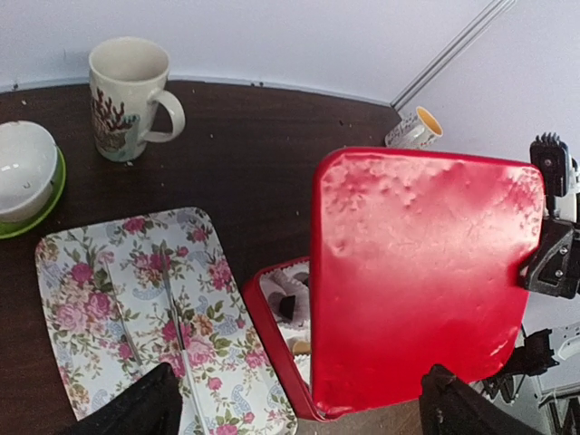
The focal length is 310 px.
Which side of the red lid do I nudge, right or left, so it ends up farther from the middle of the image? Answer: left
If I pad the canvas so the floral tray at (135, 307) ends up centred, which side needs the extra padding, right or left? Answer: left
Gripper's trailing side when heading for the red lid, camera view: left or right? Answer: left
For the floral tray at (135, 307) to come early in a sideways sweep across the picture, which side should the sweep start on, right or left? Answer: left
